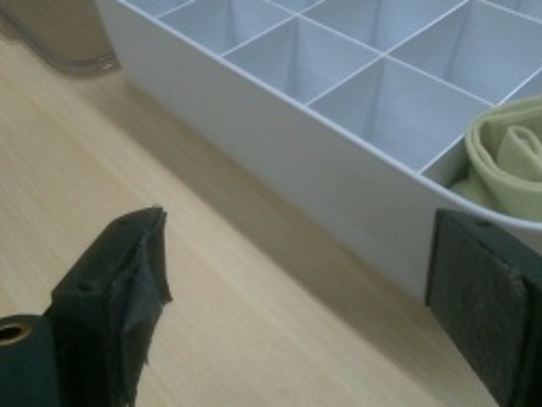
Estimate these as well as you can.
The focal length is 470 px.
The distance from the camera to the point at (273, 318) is 20.8 cm.
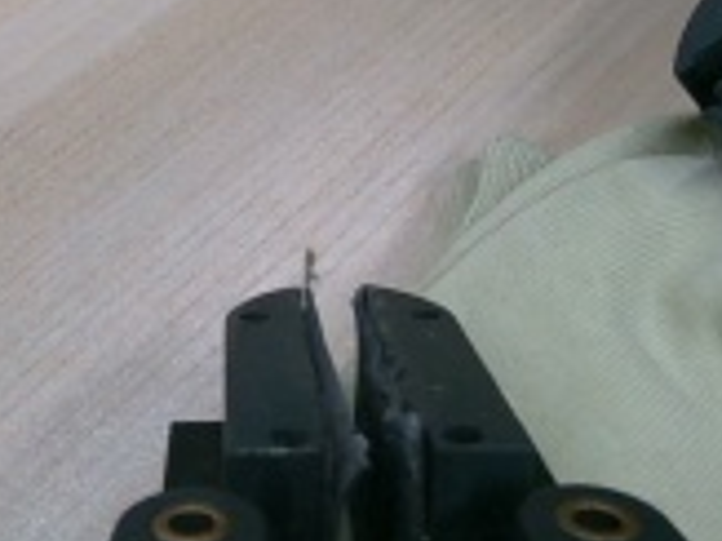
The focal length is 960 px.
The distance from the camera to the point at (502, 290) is 10.9 cm.
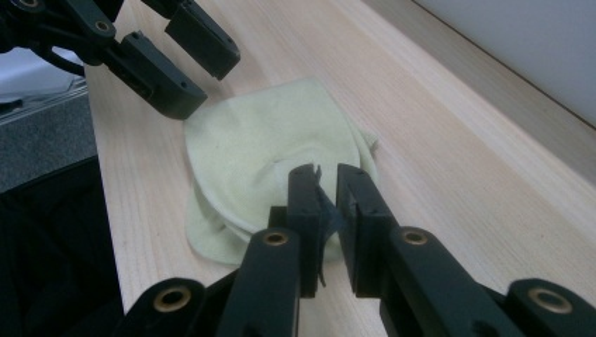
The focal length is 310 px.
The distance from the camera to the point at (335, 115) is 15.3 cm.
